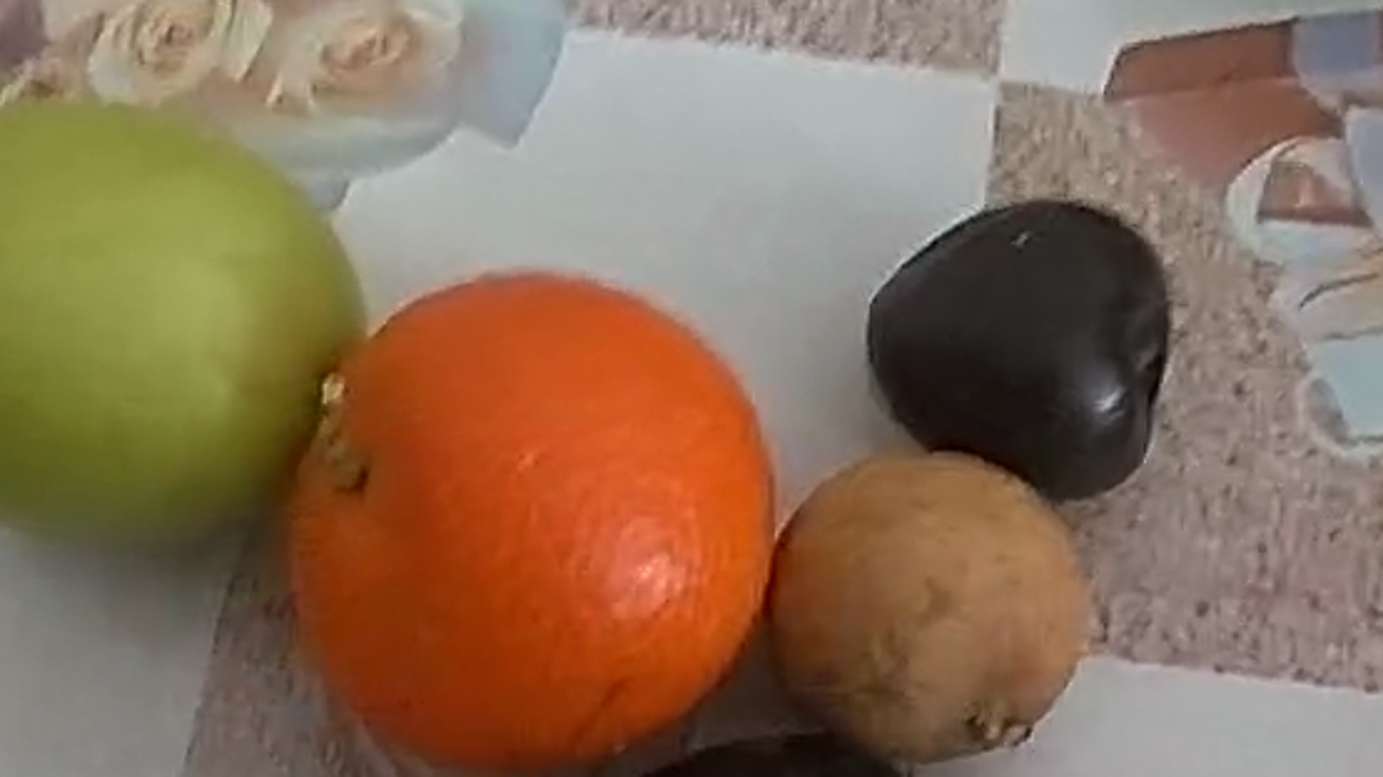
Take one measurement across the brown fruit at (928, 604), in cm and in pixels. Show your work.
Physical size: about 2.4 cm
Opposite edges: (857, 746), (997, 468)
Apparent size = sqrt((997 - 857)^2 + (746 - 468)^2) = 311 px
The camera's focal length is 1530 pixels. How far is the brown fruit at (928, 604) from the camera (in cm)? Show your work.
Depth = focal length * physical size / apparent size = 1530 * 2.4 / 311 = 11.8 cm
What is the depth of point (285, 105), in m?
0.16
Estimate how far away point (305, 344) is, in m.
0.12
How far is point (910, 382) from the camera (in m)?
0.13
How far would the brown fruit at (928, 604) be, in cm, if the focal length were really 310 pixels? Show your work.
Depth = focal length * physical size / apparent size = 310 * 2.4 / 311 = 2.4 cm
